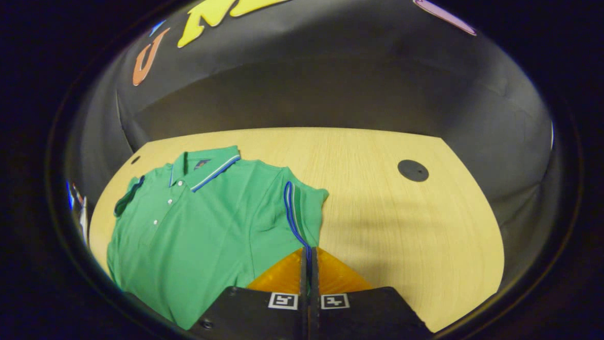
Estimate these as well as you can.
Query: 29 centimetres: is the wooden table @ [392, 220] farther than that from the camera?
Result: No.
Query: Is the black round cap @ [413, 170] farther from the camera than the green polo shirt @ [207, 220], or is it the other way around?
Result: I'd go with the black round cap.
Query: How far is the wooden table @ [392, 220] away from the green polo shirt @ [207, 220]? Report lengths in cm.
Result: Approximately 21.8 centimetres.
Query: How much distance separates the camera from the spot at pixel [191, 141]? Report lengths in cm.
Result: I'd estimate 38.3 centimetres.
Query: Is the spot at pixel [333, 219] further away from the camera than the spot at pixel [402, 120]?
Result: No.
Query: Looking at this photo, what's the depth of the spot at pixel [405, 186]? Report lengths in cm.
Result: Depth: 18.3 centimetres.
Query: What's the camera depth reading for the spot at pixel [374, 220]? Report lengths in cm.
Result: Roughly 15.2 centimetres.
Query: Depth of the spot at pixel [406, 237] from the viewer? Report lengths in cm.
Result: Close to 12.8 centimetres.
